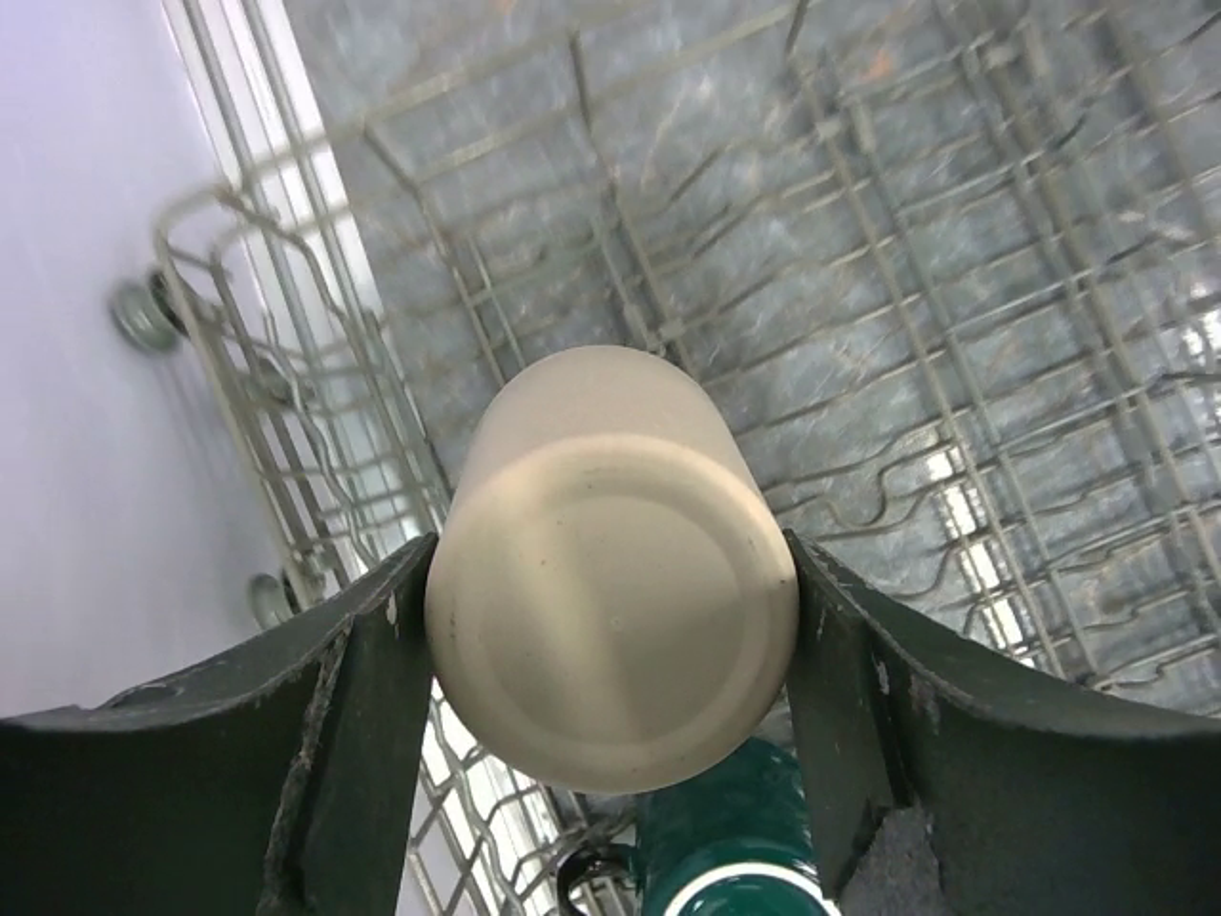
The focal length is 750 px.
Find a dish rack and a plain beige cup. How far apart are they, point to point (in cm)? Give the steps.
Dish rack: at (912, 228), depth ~ 35.1 cm
Plain beige cup: at (613, 600), depth ~ 11.7 cm
Difference in the image plane ~ 19.1 cm
Depth difference = 35.1 - 11.7 = 23.4 cm
Total distance = sqrt(difference in the image plane**2 + depth difference**2) = sqrt(19.1**2 + 23.4**2) = 30.2 cm
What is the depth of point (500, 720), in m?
0.12
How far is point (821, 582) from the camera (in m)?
0.11
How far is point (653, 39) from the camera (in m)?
0.36
